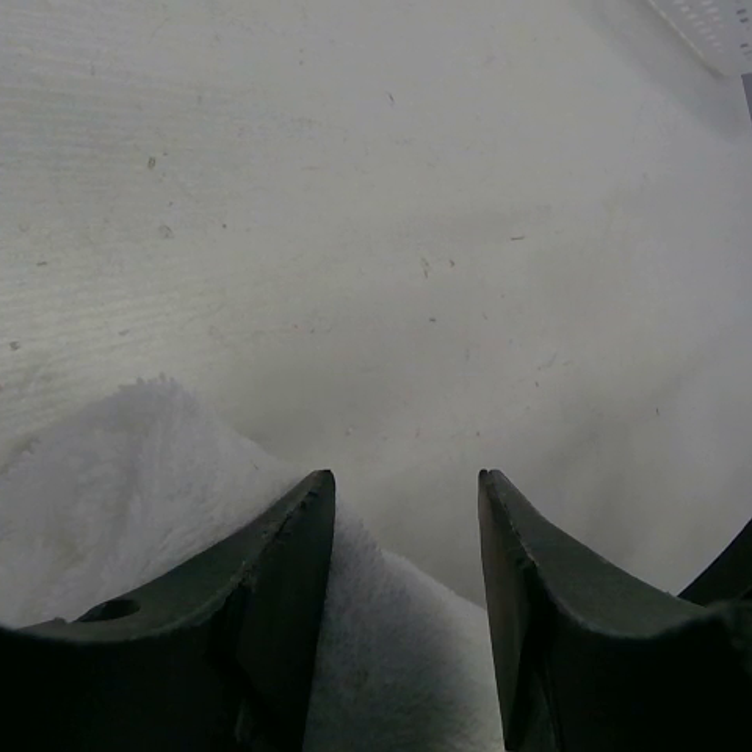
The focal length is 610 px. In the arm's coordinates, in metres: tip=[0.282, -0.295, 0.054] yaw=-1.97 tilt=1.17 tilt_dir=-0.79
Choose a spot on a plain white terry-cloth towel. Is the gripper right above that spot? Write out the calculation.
Plain white terry-cloth towel: pixel (129, 486)
Going straight down, the gripper lands at: (301, 484)
Offset right in the image ~ -0.049 m
Offset up in the image ~ -0.001 m
Image right, in the arm's axes = (cos(yaw), sin(yaw)) = (cos(-1.97), sin(-1.97)) = (-0.389, -0.921)
Image up, in the arm's axes = (-sin(yaw), cos(yaw)) = (0.921, -0.389)
Move = offset right * image right + offset up * image up = -0.049 * (-0.389, -0.921) + (-0.001) * (0.921, -0.389) = (0.018, 0.046) m
New position = tip + move = (0.282, -0.295) + (0.018, 0.046) = (0.300, -0.249) m
Length of the move = sqrt(0.018**2 + 0.046**2) = 0.049 m
Lined up (within 0.02 m)? 0.049 >= 0.02, so no
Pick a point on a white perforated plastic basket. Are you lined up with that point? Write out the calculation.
White perforated plastic basket: pixel (738, 35)
Going straight down, the gripper lands at: (301, 484)
Offset right in the image ~ 0.309 m
Offset up in the image ~ 0.312 m
Image right, in the arm's axes = (cos(yaw), sin(yaw)) = (cos(-1.97), sin(-1.97)) = (-0.389, -0.921)
Image up, in the arm's axes = (-sin(yaw), cos(yaw)) = (0.921, -0.389)
Move = offset right * image right + offset up * image up = 0.309 * (-0.389, -0.921) + 0.312 * (0.921, -0.389) = (0.167, -0.406) m
New position = tip + move = (0.282, -0.295) + (0.167, -0.406) = (0.449, -0.701) m
Length of the move = sqrt(0.167**2 + (-0.406)**2) = 0.439 m
Lined up (within 0.02 m)? 0.439 >= 0.02, so no
